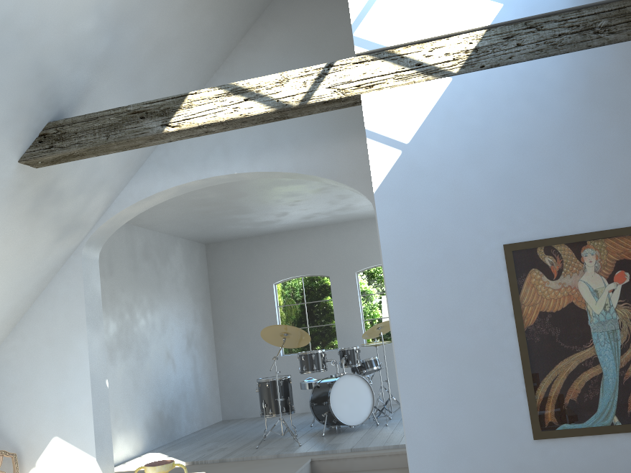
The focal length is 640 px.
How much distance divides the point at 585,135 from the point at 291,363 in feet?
24.7

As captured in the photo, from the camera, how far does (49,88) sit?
13.5 feet

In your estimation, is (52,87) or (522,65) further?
(52,87)

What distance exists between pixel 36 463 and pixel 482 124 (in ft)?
15.0

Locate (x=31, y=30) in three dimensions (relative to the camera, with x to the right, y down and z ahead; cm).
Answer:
(-163, -118, 371)

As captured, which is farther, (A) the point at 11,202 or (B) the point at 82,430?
(B) the point at 82,430

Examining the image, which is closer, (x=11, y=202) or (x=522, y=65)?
(x=522, y=65)

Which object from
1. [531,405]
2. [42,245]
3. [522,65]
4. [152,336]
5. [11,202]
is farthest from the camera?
[152,336]

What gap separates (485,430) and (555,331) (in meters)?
0.65

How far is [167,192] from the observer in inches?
217

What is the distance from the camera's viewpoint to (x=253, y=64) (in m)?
5.37

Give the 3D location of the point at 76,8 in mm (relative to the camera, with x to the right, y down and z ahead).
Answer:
(-1426, -1357, 3859)

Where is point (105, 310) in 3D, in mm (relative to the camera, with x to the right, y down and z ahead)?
(-2502, 878, 7606)

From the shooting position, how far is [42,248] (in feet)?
17.0

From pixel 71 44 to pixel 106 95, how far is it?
601mm

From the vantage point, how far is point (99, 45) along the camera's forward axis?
4.20 metres

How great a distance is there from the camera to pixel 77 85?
4277 millimetres

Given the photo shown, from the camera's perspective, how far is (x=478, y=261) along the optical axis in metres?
3.51

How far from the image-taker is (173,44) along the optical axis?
477 cm

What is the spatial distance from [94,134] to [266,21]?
194cm

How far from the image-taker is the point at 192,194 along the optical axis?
7255 mm

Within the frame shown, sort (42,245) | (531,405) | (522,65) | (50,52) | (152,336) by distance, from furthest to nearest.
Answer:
(152,336) > (42,245) > (50,52) > (522,65) > (531,405)

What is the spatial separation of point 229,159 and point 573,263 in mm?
2952
